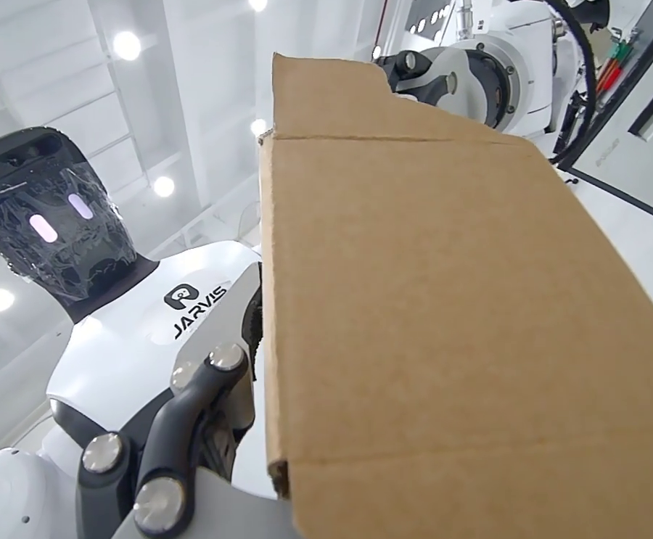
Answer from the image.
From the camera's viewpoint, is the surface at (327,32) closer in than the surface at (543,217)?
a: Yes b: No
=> b
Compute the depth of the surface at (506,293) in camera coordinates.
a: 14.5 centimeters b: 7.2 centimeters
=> b
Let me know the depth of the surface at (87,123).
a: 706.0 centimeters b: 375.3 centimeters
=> b
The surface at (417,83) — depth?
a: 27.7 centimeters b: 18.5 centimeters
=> b
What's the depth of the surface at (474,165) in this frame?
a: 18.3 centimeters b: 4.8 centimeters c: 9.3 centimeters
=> c
